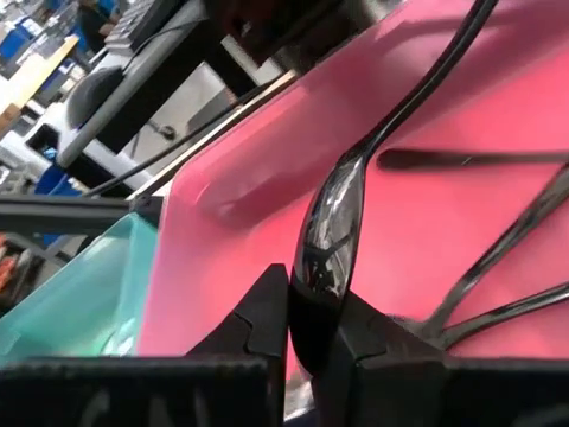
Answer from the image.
viewer distance to the red tray at [230, 178]: 0.235 m
distant one of the spot at pixel [480, 337], the spot at pixel [346, 407]: The spot at pixel [480, 337]
real distance the spot at pixel [408, 310] to the red tray at [230, 178]: 0.130 m
